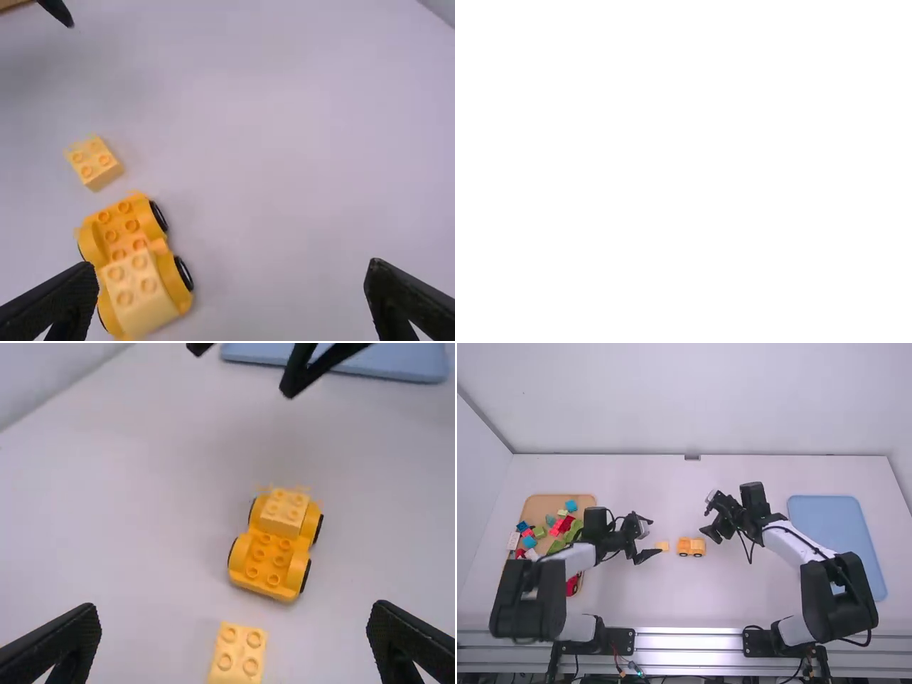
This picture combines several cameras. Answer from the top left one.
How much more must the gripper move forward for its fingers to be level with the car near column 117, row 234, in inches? Roughly 3.6 in.
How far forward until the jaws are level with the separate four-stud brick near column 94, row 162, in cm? About 14.0 cm along the axis.
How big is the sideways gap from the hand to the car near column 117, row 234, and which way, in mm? About 82 mm left.
